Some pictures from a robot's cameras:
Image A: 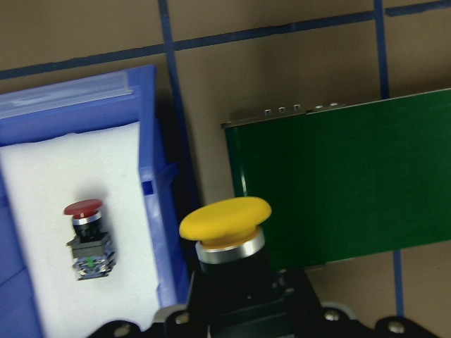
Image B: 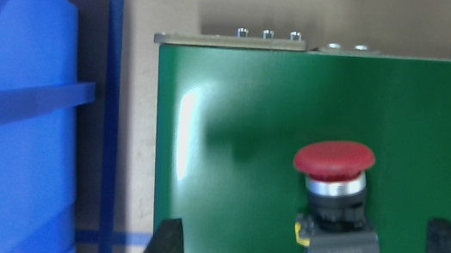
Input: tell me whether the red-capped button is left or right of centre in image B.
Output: Right
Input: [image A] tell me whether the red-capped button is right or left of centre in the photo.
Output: Left
